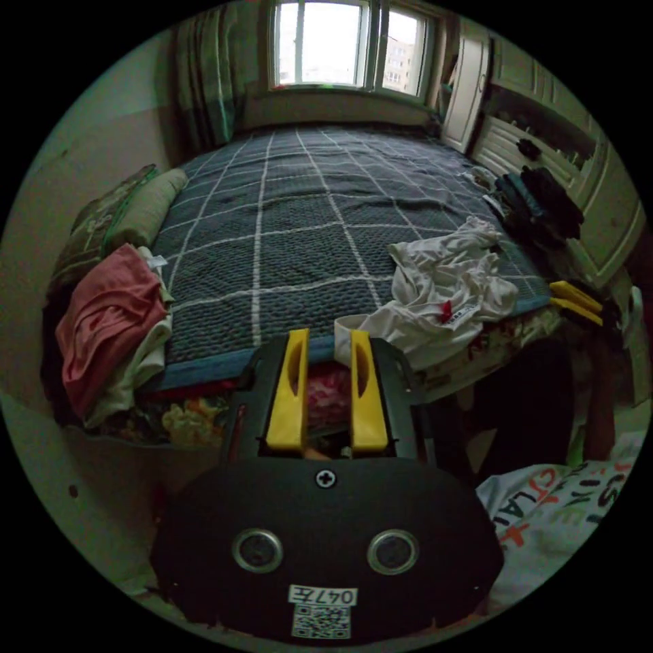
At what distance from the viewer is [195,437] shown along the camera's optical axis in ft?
0.806

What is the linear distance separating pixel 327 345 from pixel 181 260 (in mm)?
427

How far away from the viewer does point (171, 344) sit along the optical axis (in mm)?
277

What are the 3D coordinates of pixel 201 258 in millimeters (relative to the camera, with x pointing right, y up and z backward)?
(-304, 175, -377)

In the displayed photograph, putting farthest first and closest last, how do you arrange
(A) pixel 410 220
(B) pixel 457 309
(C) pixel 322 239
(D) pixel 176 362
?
(A) pixel 410 220 > (C) pixel 322 239 > (B) pixel 457 309 > (D) pixel 176 362

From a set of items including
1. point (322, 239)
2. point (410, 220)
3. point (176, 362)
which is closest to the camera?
point (176, 362)

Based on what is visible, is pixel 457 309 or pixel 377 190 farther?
pixel 377 190

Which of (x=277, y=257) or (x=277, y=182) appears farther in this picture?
(x=277, y=182)

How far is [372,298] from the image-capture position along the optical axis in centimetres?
33.6

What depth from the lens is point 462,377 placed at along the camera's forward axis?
1.081 feet

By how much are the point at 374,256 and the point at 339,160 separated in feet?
2.341

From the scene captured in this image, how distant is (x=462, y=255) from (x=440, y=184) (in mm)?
655

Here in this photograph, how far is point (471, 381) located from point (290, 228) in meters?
0.554

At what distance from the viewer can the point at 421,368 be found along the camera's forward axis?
296 mm

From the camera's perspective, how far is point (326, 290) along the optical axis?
34.1 centimetres

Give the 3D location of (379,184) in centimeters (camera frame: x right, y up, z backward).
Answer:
(19.7, 56.7, -60.0)

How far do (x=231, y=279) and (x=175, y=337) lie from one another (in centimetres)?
15.8

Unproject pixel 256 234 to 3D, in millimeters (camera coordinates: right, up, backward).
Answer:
(-177, 239, -418)

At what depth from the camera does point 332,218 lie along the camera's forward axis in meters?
0.449

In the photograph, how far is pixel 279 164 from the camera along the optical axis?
65.4 centimetres

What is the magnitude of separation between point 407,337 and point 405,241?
0.958 feet

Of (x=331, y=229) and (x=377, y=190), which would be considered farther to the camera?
(x=377, y=190)

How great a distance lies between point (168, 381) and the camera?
249 millimetres
